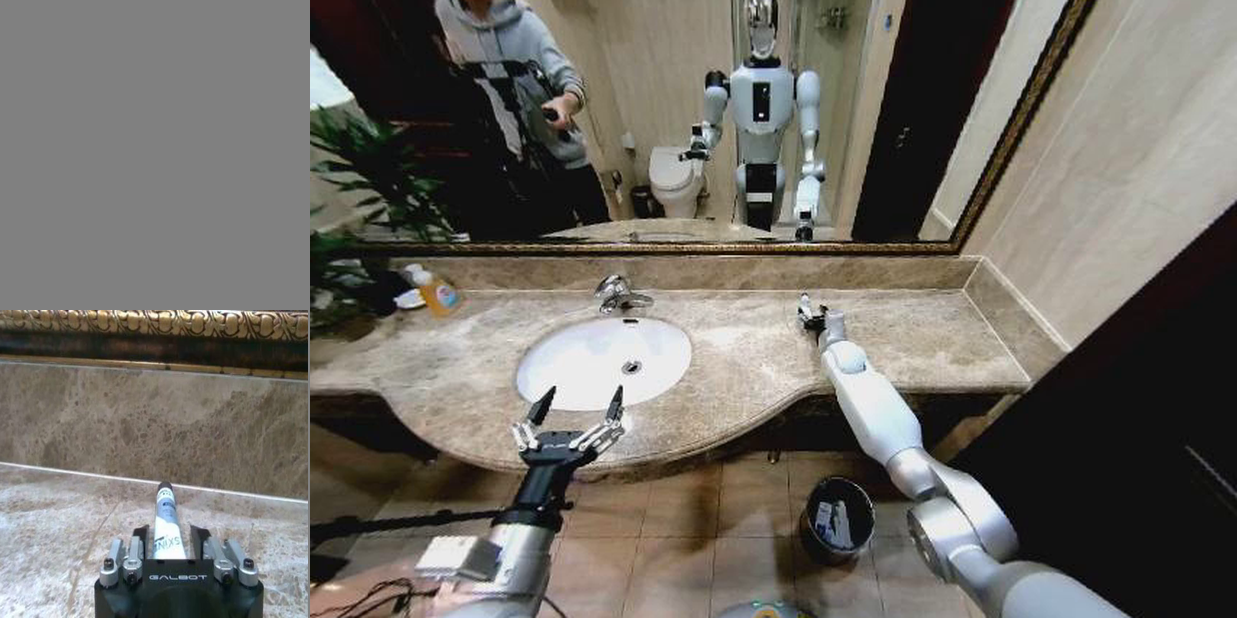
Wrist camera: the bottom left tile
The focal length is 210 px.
Tell me whether the small white tube near [165, 522] is closer to the camera than the spot at [76, 380].

yes

Tell me whether the spot at [281, 357] is closer to the camera than the spot at [192, 469].

yes

Tell me whether the spot at [71, 467] is closer to the camera than the spot at [13, 561].

no

Tell me whether the spot at [260, 429] is closer to the camera than the spot at [66, 449].

yes

What distance separates the spot at [260, 429] from the small white tube near [165, 522] (cm)? Tell me briefly.

Best guess: 16.3 cm.

Estimate the distance that separates the spot at [76, 380] and the spot at [192, 469]. Use cm. Answer in a sentence.

That's roughly 19.3 cm.

